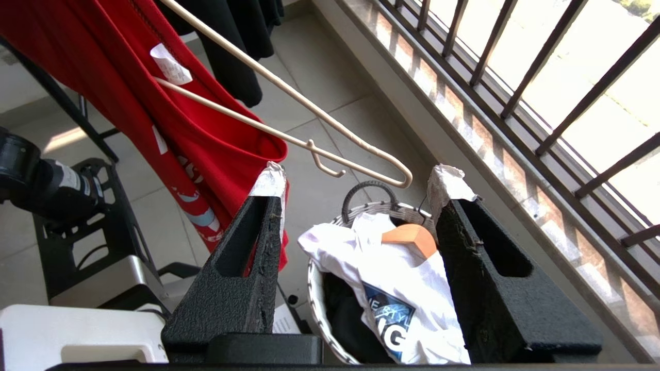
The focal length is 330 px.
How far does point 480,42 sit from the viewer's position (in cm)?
88.2

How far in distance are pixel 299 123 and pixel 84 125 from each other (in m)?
0.745

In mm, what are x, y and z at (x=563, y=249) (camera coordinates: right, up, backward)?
(527, -147, -755)

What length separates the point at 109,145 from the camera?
133.1 cm

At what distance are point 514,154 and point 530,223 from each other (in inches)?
7.10

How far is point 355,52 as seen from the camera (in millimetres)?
1355

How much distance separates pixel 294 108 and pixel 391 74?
1.387 ft

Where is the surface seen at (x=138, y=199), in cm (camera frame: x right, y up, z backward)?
(-71.2, -4.9, -120.9)

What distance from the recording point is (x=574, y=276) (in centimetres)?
74.2

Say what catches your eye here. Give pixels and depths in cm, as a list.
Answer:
- white printed T-shirt (407, 277): 68.7 cm
- basket (314, 288): 71.6 cm

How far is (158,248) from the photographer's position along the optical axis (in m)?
1.118

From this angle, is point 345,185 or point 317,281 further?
point 345,185

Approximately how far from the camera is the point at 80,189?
541 millimetres

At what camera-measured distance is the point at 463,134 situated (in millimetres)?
922

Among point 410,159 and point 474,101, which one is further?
point 410,159

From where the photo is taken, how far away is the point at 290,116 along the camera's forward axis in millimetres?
1338

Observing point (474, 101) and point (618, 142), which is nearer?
point (618, 142)

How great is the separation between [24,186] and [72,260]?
14.8 cm
